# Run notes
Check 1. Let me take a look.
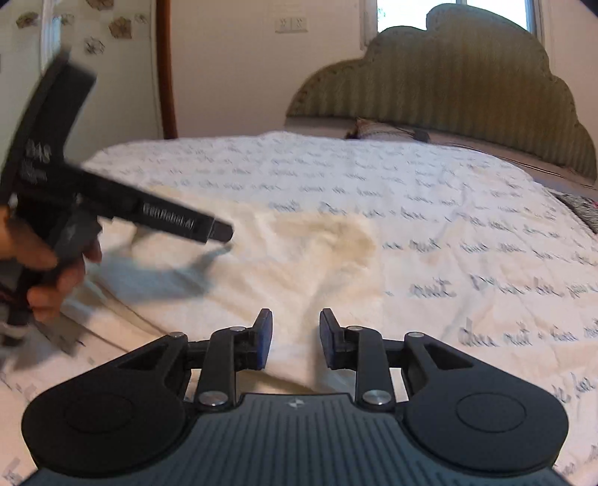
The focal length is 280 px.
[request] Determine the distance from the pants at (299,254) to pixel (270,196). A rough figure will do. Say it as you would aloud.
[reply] one hundred seventy-two millimetres
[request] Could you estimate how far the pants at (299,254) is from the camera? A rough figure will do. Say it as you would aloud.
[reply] two hundred thirty-six millimetres
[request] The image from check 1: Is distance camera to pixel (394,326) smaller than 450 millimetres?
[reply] yep
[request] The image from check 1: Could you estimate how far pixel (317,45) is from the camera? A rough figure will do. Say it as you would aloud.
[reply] one thousand one hundred sixty-two millimetres
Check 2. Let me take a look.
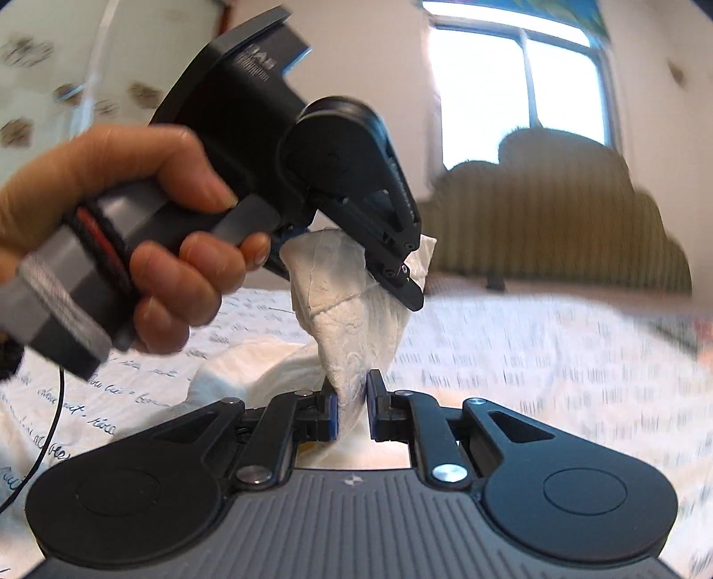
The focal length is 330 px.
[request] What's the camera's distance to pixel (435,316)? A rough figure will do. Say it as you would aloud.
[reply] six hundred sixty-two millimetres
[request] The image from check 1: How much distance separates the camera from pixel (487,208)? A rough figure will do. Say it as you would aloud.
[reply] three hundred sixty-three millimetres
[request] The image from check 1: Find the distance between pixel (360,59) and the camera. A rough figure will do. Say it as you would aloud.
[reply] one thousand one hundred forty-two millimetres
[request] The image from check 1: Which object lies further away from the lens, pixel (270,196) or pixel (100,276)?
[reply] pixel (270,196)
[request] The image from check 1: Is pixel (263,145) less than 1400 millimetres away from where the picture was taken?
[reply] yep
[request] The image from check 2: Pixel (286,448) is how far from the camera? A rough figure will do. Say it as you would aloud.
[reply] sixty-six millimetres
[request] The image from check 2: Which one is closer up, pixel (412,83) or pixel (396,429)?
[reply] pixel (396,429)
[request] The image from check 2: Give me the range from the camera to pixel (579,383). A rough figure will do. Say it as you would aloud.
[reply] three hundred forty-eight millimetres
